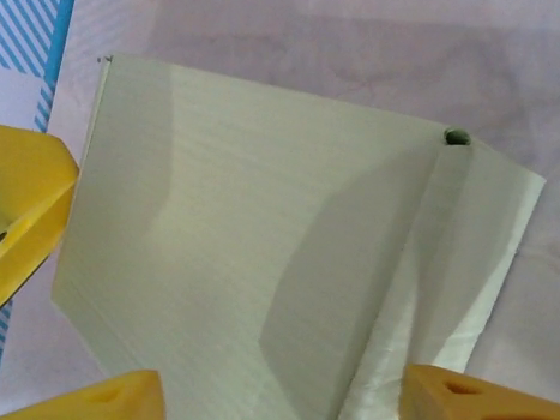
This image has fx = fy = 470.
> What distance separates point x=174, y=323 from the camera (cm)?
Its depth is about 12.6cm.
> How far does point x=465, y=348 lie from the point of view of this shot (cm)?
About 10.9cm.
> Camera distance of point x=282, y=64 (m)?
That's 0.171m.
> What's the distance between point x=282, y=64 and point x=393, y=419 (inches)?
4.9in or so.
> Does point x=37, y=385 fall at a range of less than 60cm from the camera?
Yes
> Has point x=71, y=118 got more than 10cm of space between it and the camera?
Yes
